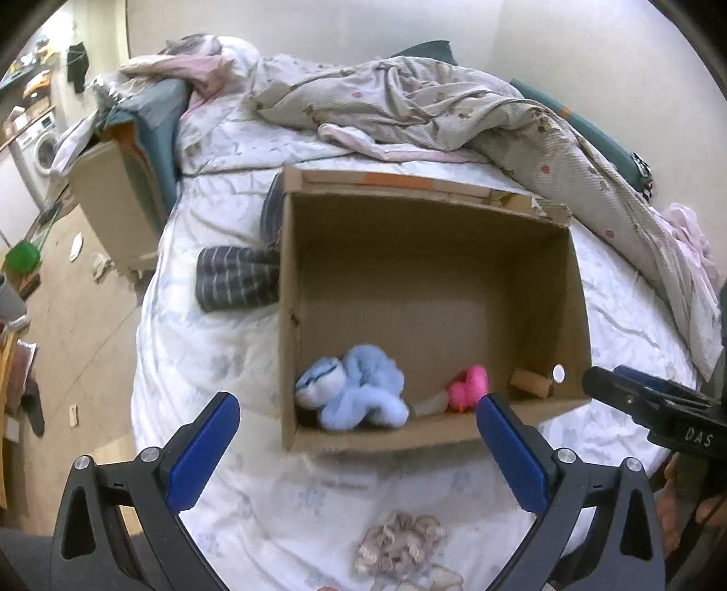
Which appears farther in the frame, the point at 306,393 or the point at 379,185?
the point at 379,185

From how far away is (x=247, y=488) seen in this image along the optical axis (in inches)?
7.72

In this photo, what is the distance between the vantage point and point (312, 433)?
192mm

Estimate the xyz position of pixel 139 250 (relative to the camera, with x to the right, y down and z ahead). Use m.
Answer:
(-0.730, -0.160, 0.711)

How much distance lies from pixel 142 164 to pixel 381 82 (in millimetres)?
632

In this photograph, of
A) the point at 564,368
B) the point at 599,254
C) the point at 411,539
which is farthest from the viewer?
the point at 599,254

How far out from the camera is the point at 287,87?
575 mm

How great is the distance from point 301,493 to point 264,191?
0.464m

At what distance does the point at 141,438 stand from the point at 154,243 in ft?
2.389

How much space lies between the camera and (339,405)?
0.660ft

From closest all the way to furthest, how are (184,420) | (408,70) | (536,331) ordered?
(184,420) → (536,331) → (408,70)

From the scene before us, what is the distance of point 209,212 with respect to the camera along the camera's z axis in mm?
410

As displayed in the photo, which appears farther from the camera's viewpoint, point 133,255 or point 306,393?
point 133,255

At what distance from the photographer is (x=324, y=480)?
21.2 centimetres

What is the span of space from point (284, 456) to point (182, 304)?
218 mm

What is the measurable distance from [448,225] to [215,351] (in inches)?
10.64

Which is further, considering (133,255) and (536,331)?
(133,255)

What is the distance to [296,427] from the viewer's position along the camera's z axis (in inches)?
7.82

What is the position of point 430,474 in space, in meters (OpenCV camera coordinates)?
(0.065, 0.169, 0.226)

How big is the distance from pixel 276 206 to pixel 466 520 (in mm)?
446

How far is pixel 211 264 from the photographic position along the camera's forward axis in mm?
312

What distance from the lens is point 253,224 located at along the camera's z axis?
0.395 m

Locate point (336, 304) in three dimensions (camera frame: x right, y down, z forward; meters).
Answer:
(-0.028, 0.009, 0.288)
